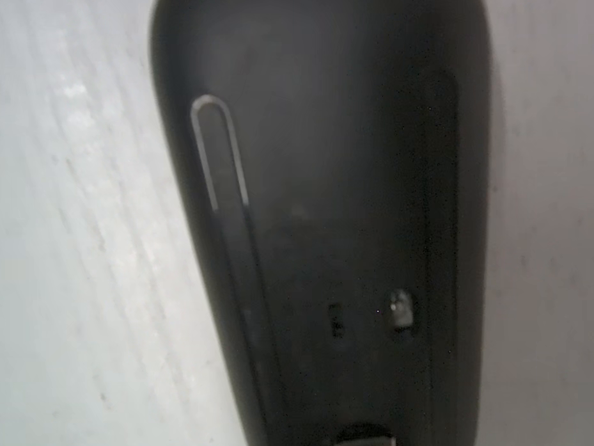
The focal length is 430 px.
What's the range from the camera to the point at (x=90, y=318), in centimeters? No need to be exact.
It's roughly 10 cm from the lens.
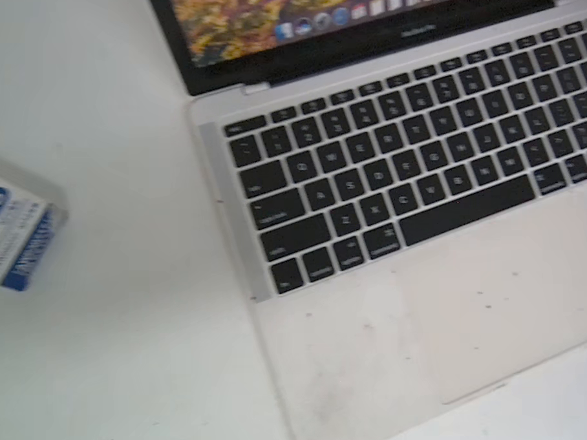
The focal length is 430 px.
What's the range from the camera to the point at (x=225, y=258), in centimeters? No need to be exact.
It's roughly 27 cm from the lens.
